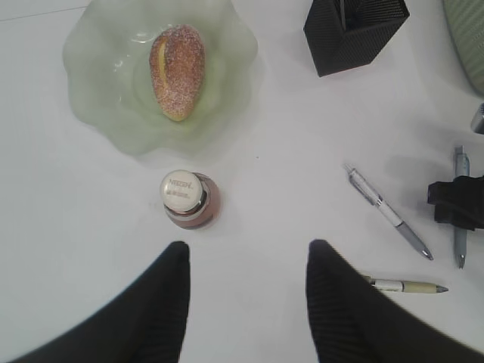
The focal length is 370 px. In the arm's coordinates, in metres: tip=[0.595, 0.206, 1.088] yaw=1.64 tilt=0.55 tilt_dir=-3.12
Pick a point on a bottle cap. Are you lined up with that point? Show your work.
Bottle cap: pixel (180, 188)
Where the gripper would land: (236, 244)
Error right in the picture ≈ -0.047 m
Error up in the picture ≈ 0.045 m
Picture right, in the arm's axes = (cos(yaw), sin(yaw)) = (cos(1.64), sin(1.64)) = (-0.069, 0.998)
Picture up, in the arm's axes = (-sin(yaw), cos(yaw)) = (-0.998, -0.069)
Move = error right * picture right + error up * picture up = -0.047 * (-0.069, 0.998) + 0.045 * (-0.998, -0.069) = (-0.042, -0.050) m
Goal = tip + move = (0.595, 0.206) + (-0.042, -0.050) = (0.553, 0.156) m
Length of the move = sqrt((-0.042)^2 + (-0.050)^2) = 0.065 m
Lined up (within 0.02 m)? 0.065 >= 0.02, so no
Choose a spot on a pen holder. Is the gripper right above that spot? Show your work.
Pen holder: pixel (349, 34)
Where the gripper would land: (236, 244)
Error right in the picture ≈ 0.109 m
Error up in the picture ≈ 0.214 m
Picture right, in the arm's axes = (cos(yaw), sin(yaw)) = (cos(1.64), sin(1.64)) = (-0.069, 0.998)
Picture up, in the arm's axes = (-sin(yaw), cos(yaw)) = (-0.998, -0.069)
Move = error right * picture right + error up * picture up = 0.109 * (-0.069, 0.998) + 0.214 * (-0.998, -0.069) = (-0.221, 0.094) m
Goal = tip + move = (0.595, 0.206) + (-0.221, 0.094) = (0.374, 0.300) m
Length of the move = sqrt((-0.221)^2 + 0.094^2) = 0.240 m
Lined up (within 0.02 m)? 0.240 >= 0.02, so no
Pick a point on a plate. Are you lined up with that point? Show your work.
Plate: pixel (108, 44)
Where the gripper would land: (236, 244)
Error right in the picture ≈ -0.161 m
Error up in the picture ≈ 0.239 m
Picture right, in the arm's axes = (cos(yaw), sin(yaw)) = (cos(1.64), sin(1.64)) = (-0.069, 0.998)
Picture up, in the arm's axes = (-sin(yaw), cos(yaw)) = (-0.998, -0.069)
Move = error right * picture right + error up * picture up = -0.161 * (-0.069, 0.998) + 0.239 * (-0.998, -0.069) = (-0.227, -0.177) m
Goal = tip + move = (0.595, 0.206) + (-0.227, -0.177) = (0.368, 0.029) m
Length of the move = sqrt((-0.227)^2 + (-0.177)^2) = 0.288 m
Lined up (within 0.02 m)? 0.288 >= 0.02, so no
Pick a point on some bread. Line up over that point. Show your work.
Bread: pixel (177, 56)
Where the gripper would land: (236, 244)
Error right in the picture ≈ -0.070 m
Error up in the picture ≈ 0.205 m
Picture right, in the arm's axes = (cos(yaw), sin(yaw)) = (cos(1.64), sin(1.64)) = (-0.069, 0.998)
Picture up, in the arm's axes = (-sin(yaw), cos(yaw)) = (-0.998, -0.069)
Move = error right * picture right + error up * picture up = -0.070 * (-0.069, 0.998) + 0.205 * (-0.998, -0.069) = (-0.200, -0.084) m
Goal = tip + move = (0.595, 0.206) + (-0.200, -0.084) = (0.395, 0.122) m
Length of the move = sqrt((-0.200)^2 + (-0.084)^2) = 0.217 m
Already lined up (within 0.02 m)? 0.217 >= 0.02, so no
